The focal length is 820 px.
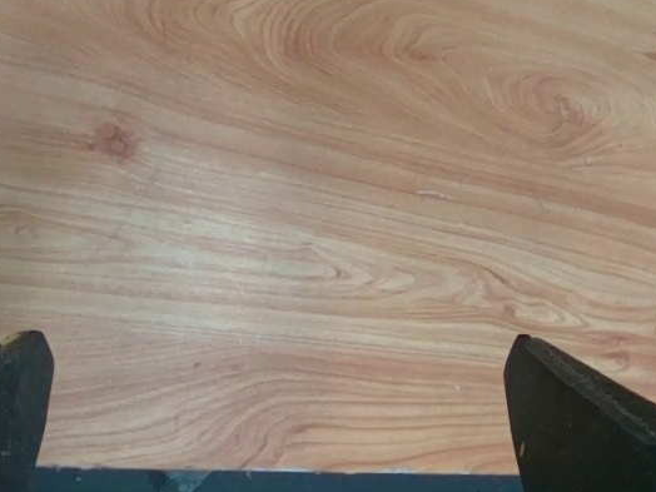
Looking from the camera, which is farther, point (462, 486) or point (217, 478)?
point (462, 486)

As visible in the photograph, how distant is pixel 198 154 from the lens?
0.953 ft

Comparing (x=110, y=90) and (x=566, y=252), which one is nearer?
(x=110, y=90)

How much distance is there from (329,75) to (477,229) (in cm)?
9.4

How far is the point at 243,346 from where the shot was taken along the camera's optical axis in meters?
0.31

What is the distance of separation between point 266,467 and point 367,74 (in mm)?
158

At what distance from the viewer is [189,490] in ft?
1.05

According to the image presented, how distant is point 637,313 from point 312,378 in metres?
0.17

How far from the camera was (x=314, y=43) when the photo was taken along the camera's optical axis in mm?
306

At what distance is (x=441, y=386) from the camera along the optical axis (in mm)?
348

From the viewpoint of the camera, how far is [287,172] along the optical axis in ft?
1.01

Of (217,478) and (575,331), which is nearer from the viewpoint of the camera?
(217,478)

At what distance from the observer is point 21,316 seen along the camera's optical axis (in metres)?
0.27

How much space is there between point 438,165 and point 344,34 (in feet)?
0.22

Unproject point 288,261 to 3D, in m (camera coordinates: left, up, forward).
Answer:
(0.016, -0.006, 0.311)

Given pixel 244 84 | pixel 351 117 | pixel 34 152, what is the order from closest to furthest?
1. pixel 34 152
2. pixel 244 84
3. pixel 351 117

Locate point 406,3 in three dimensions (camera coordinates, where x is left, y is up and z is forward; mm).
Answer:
(-30, 96, 323)

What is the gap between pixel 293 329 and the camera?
0.32 metres

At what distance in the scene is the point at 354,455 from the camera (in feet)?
1.09

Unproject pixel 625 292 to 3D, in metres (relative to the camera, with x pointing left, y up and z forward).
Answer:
(-0.140, -0.022, 0.391)

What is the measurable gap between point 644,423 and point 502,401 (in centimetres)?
26.8

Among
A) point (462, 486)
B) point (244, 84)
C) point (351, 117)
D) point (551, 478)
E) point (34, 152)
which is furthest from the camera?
point (462, 486)

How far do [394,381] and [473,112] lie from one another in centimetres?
11.6
